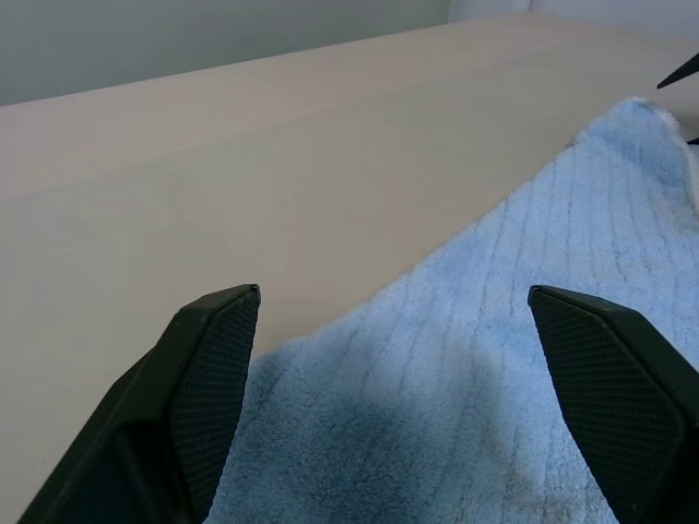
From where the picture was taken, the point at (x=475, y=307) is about 16.4 cm away.
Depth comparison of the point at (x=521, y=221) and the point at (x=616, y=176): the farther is the point at (x=616, y=176).
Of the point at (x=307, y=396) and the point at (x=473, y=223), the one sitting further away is the point at (x=473, y=223).
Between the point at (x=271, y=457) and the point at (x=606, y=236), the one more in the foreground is the point at (x=271, y=457).
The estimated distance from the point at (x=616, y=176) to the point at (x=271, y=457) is 25.7 cm.
